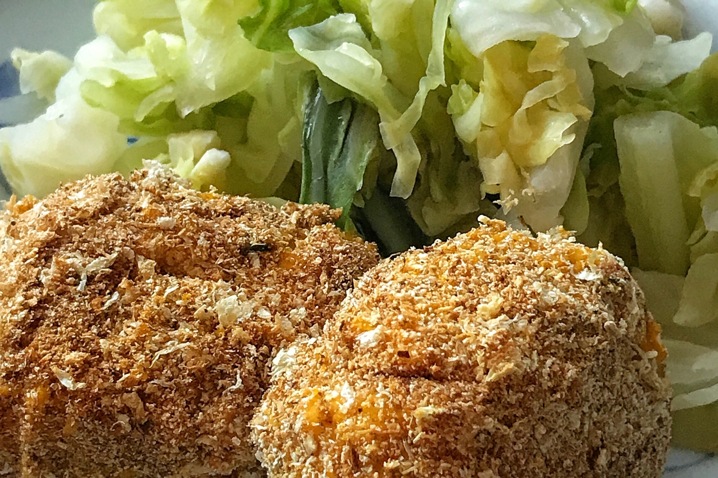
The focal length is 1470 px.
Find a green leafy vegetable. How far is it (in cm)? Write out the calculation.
Location: (335, 151)
Edges: (340, 100), (343, 225)
Apparent size = √((343 − 340)² + (225 − 100)²) = 125 px
Physical size ≈ 2.3 cm
Distance = focal length × physical size / apparent size = 1470 × 2.3 / 125 = 27.0 cm
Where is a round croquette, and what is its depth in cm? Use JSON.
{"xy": [137, 348], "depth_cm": 23.9}
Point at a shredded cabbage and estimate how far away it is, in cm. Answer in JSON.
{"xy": [461, 115], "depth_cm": 27.3}
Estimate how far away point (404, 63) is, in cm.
27.9
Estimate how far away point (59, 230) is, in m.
0.25
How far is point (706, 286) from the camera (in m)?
0.27
